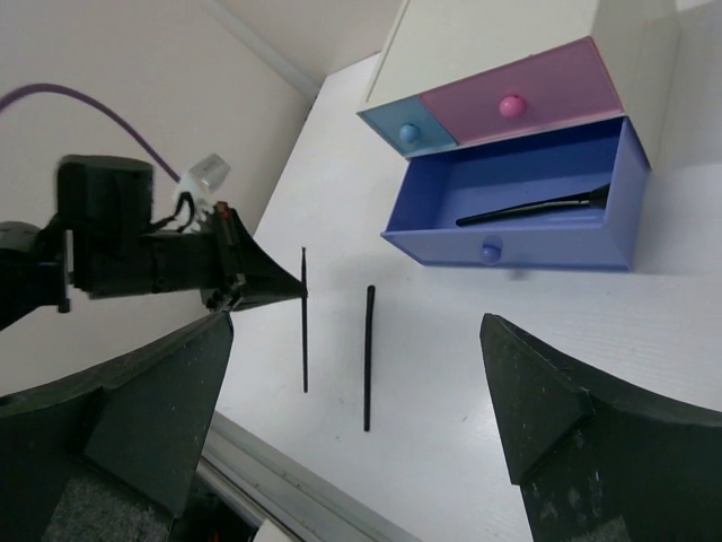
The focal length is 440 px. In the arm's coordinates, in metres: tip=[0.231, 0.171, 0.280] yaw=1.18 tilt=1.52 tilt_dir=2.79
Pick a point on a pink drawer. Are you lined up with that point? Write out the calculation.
Pink drawer: pixel (560, 87)
Where the gripper would land if it went straight down: (616, 463)
Error right in the image ≈ 0.072 m (as if seen from straight overhead; perspective puts the point's pixel left of the landing spot)
Error up in the image ≈ 0.227 m
Image right, in the arm's axes = (cos(yaw), sin(yaw)) = (cos(1.18), sin(1.18)) = (0.381, 0.925)
Image up, in the arm's axes = (-sin(yaw), cos(yaw)) = (-0.925, 0.381)
Move = error right × image right + error up × image up = 0.072 × (0.381, 0.925) + 0.227 × (-0.925, 0.381) = (-0.183, 0.153) m
New position = tip + move = (0.231, 0.171) + (-0.183, 0.153) = (0.048, 0.324) m
Distance to move = √((-0.183)² + 0.153²) = 0.239 m
Lined up (within 0.02 m)? 0.239 ≥ 0.02, so no
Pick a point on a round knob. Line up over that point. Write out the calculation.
Round knob: pixel (512, 106)
Where the gripper would land if it went straight down: (616, 463)
Error right in the image ≈ 0.036 m (as if seen from straight overhead; perspective puts the point's pixel left of the landing spot)
Error up in the image ≈ 0.239 m
Image right, in the arm's axes = (cos(yaw), sin(yaw)) = (cos(1.18), sin(1.18)) = (0.381, 0.925)
Image up, in the arm's axes = (-sin(yaw), cos(yaw)) = (-0.925, 0.381)
Move = error right × image right + error up × image up = 0.036 × (0.381, 0.925) + 0.239 × (-0.925, 0.381) = (-0.207, 0.124) m
New position = tip + move = (0.231, 0.171) + (-0.207, 0.124) = (0.024, 0.295) m
Distance to move = √((-0.207)² + 0.124²) = 0.241 m
Lined up to begin with (within 0.02 m)? 0.241 ≥ 0.02, so no
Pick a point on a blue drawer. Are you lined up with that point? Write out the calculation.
Blue drawer: pixel (447, 186)
Where the gripper would land if it went straight down: (616, 463)
Error right in the image ≈ -0.090 m
Error up in the image ≈ 0.320 m
Image right, in the arm's axes = (cos(yaw), sin(yaw)) = (cos(1.18), sin(1.18)) = (0.381, 0.925)
Image up, in the arm's axes = (-sin(yaw), cos(yaw)) = (-0.925, 0.381)
Move = error right × image right + error up × image up = -0.090 × (0.381, 0.925) + 0.320 × (-0.925, 0.381) = (-0.330, 0.039) m
New position = tip + move = (0.231, 0.171) + (-0.330, 0.039) = (-0.099, 0.210) m
Distance to move = √((-0.330)² + 0.039²) = 0.332 m
Lined up (within 0.02 m)? 0.332 ≥ 0.02, so no
